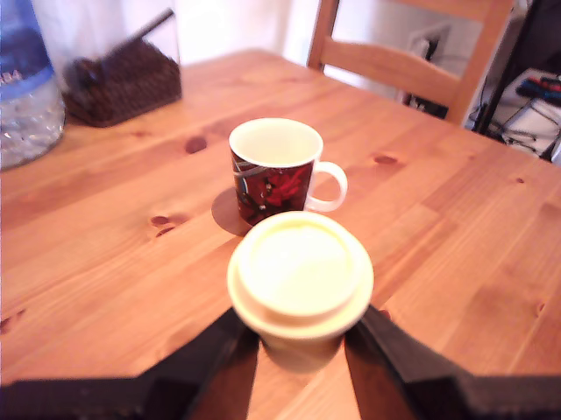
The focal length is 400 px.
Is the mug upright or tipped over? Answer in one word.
Upright
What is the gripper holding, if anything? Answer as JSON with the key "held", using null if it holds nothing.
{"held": "cream capsule-like object with a round rim"}
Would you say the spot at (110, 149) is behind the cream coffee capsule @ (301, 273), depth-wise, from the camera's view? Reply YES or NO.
YES
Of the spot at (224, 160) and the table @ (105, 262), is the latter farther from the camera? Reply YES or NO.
NO
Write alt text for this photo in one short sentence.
A gripper holds a cream capsule-like object over a wooden table, with a red patterned mug behind it.
